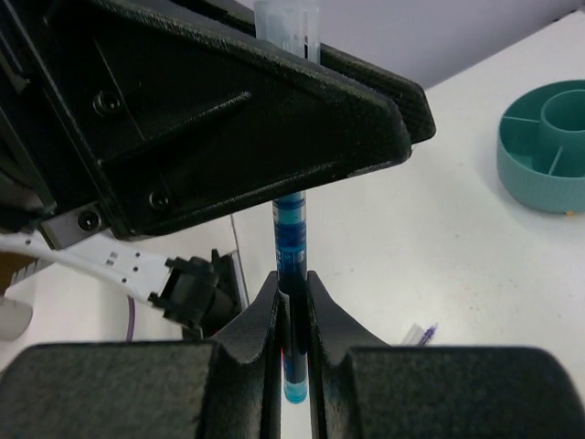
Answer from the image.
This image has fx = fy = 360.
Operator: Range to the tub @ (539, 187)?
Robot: Approximately 41.2 centimeters
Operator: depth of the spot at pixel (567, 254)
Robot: Approximately 42.9 centimeters
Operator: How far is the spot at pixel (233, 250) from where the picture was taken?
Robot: Approximately 63.1 centimeters
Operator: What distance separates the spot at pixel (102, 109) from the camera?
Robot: Approximately 9.6 centimeters
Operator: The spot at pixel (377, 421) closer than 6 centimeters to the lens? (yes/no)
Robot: Yes
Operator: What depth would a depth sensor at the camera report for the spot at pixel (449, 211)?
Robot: Approximately 51.5 centimeters
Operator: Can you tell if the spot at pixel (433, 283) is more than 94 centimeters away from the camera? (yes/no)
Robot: No
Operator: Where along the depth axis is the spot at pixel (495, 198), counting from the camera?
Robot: Approximately 49.8 centimeters
